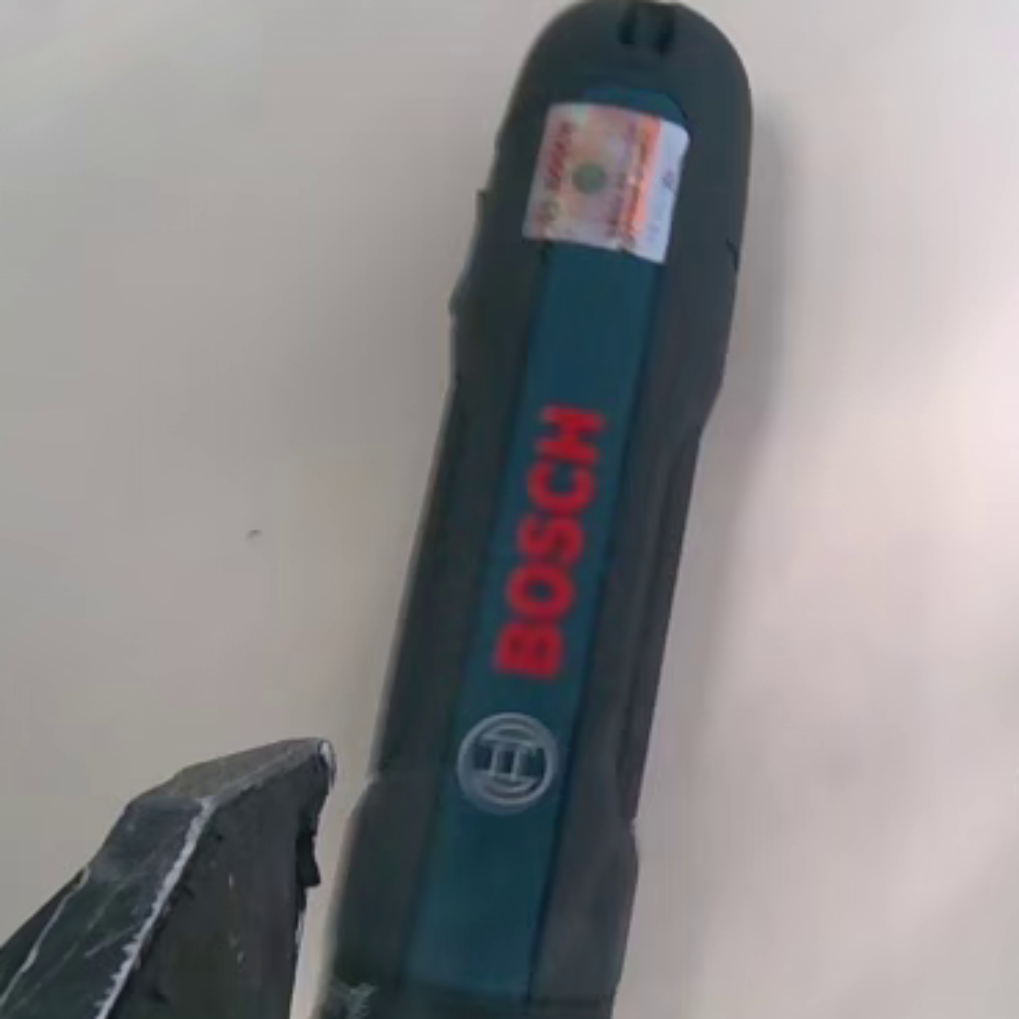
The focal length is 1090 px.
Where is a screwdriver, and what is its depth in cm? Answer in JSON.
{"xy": [490, 868], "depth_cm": 12.8}
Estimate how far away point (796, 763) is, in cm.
15.9
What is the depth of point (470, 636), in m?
0.133
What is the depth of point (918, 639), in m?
0.161
